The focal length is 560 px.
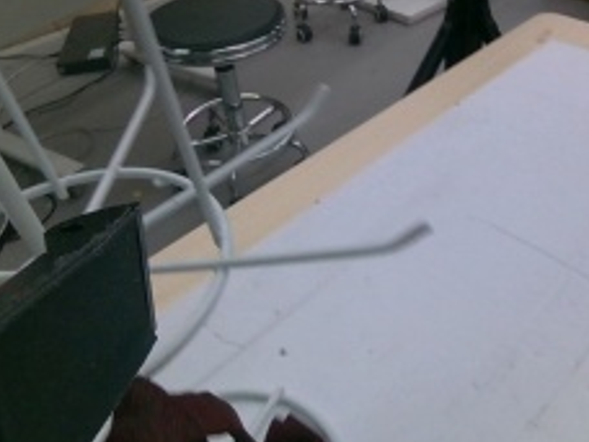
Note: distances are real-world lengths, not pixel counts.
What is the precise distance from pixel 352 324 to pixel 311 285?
0.154 ft

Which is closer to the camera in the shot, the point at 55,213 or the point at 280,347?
the point at 280,347

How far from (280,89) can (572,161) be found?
1557 millimetres

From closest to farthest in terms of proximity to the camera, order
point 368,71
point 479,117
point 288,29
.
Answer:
point 479,117 < point 368,71 < point 288,29

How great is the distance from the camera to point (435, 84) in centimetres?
64.0

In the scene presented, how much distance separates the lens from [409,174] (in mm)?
501

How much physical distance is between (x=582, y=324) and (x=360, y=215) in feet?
0.626

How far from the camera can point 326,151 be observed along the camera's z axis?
0.577m

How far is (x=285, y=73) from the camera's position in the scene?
6.661 ft

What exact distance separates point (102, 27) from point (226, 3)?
3.942ft

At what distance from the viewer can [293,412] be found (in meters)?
0.353

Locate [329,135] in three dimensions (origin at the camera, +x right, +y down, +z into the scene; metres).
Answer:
(0.111, -0.263, 1.722)

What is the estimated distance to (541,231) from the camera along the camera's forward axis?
43.0 cm

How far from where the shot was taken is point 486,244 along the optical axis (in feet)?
1.402

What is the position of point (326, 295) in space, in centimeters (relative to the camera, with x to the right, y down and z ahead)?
(2.5, 5.5, 41.4)

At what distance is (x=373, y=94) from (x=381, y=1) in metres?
0.566

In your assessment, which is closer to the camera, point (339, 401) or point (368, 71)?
point (339, 401)

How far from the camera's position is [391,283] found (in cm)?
41.4

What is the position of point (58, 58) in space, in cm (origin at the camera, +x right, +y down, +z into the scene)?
(-86.5, -60.5, 216.1)

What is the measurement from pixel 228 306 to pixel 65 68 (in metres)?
1.996

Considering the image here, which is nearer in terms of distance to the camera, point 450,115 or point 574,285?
point 574,285

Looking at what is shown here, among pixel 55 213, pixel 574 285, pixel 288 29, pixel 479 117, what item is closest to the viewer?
pixel 574 285

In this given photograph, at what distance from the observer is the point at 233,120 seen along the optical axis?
4.881ft
